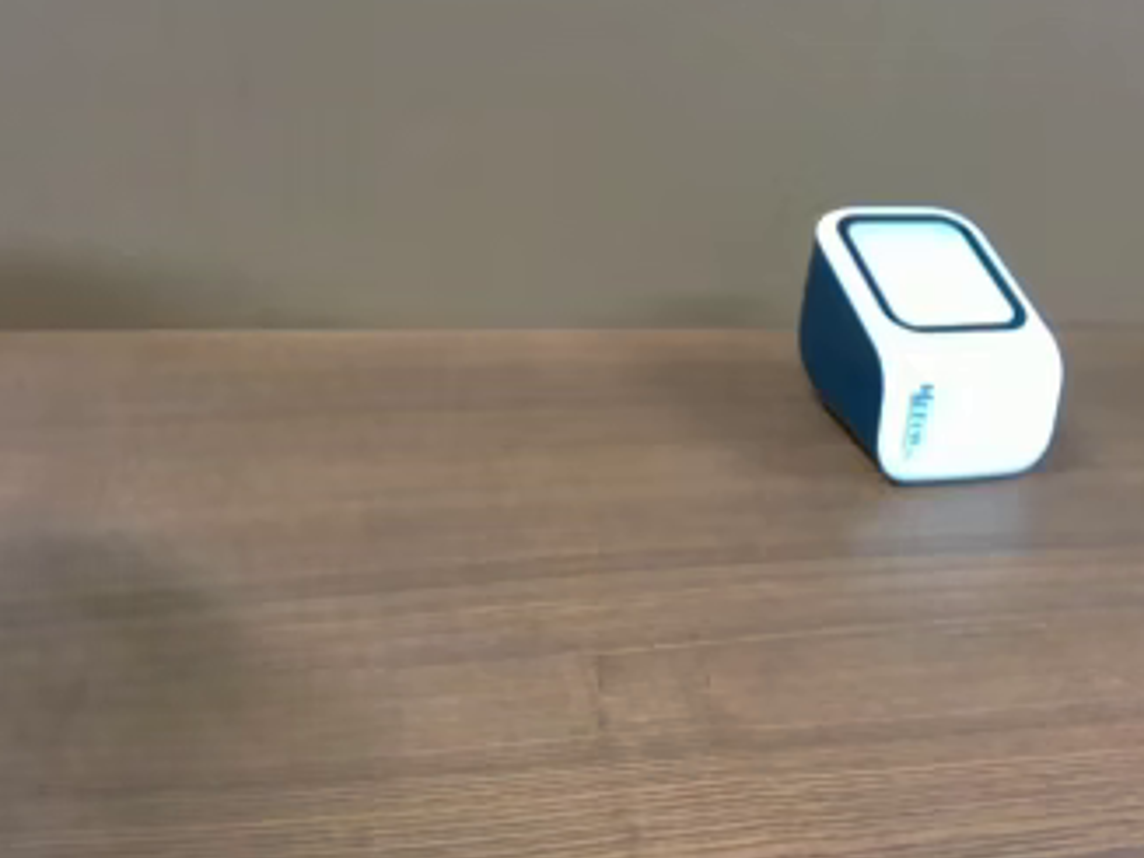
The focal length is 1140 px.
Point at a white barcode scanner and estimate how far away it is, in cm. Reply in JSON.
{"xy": [928, 344], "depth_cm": 47.9}
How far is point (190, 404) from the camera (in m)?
0.514
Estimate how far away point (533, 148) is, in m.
0.567
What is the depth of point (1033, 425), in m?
0.499
